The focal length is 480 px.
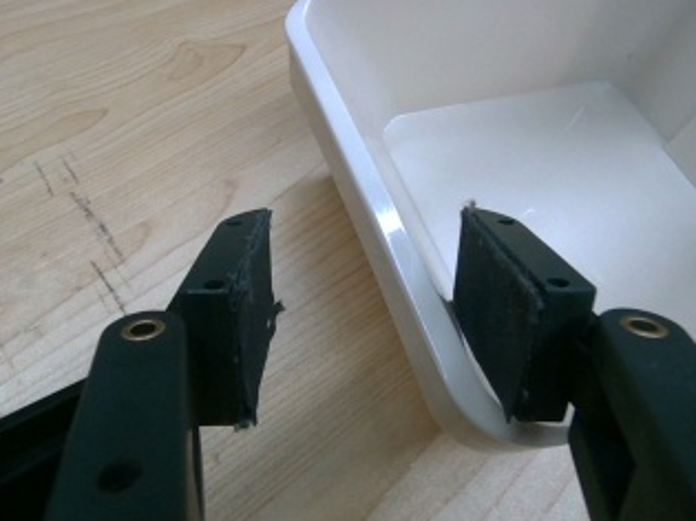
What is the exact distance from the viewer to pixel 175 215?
0.165m

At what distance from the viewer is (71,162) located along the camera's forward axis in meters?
0.172

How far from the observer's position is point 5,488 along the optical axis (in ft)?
0.196

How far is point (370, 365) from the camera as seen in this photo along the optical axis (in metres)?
0.146

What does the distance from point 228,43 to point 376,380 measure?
164mm

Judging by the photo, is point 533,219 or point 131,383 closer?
point 131,383

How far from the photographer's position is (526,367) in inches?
3.23

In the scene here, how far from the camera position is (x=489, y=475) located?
134 millimetres

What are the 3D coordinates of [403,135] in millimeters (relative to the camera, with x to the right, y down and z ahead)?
(22, -49, 190)

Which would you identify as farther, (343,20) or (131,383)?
(343,20)

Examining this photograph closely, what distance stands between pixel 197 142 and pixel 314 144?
0.148 ft

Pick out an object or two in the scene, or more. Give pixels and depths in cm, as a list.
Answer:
- white box (385,232): 10.1 cm

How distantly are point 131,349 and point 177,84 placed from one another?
0.160m

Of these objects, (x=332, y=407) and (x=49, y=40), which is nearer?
(x=332, y=407)

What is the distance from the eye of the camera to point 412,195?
0.177 m

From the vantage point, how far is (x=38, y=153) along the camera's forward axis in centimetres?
17.2

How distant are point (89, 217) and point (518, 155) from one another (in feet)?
0.527

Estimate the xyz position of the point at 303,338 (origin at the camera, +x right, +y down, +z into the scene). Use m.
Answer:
(-0.014, 0.024, 0.148)
